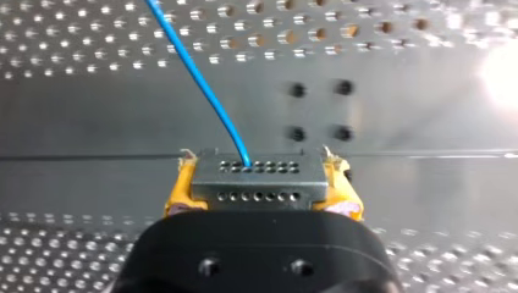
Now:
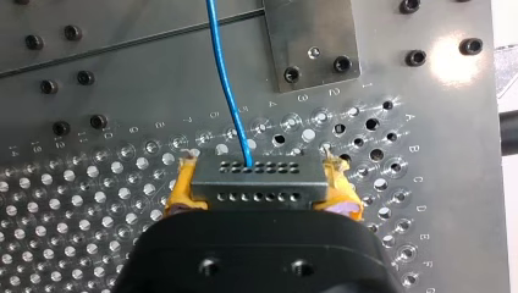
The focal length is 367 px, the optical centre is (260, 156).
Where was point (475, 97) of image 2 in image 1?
out of view
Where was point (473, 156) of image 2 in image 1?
out of view
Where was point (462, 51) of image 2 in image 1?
out of view
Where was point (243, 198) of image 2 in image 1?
moved
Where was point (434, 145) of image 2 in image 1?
out of view
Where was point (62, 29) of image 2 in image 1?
[331, 125]
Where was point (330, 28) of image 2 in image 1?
out of view
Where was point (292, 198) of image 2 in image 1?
moved
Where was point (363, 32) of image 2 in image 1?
out of view
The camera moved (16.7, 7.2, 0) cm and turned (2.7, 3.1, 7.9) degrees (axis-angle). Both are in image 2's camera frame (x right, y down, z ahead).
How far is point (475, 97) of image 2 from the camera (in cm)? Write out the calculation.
Same point in image 1: out of view, so can't triangulate
Estimated depth ≈ 23.8 cm
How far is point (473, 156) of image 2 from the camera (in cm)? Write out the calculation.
Same point in image 1: out of view, so can't triangulate
Estimated depth ≈ 24.8 cm
